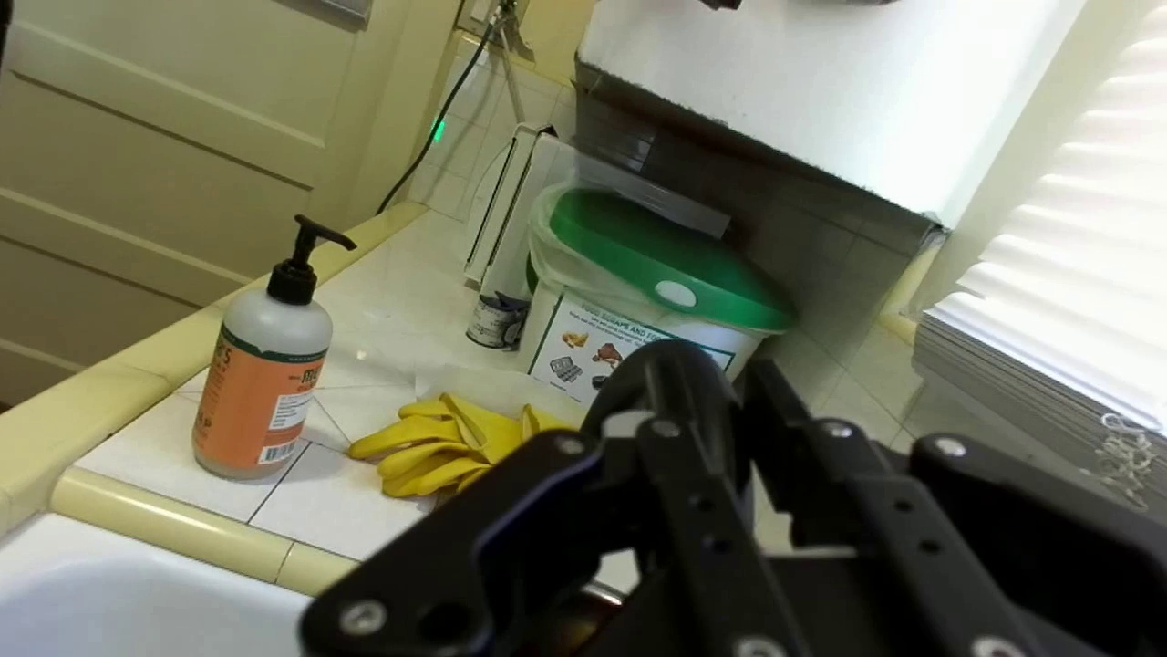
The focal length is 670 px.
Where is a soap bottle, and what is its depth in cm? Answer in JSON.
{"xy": [264, 373], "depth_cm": 42.2}
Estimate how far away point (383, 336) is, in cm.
74.3
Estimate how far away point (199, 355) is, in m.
0.55
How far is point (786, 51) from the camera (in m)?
0.52
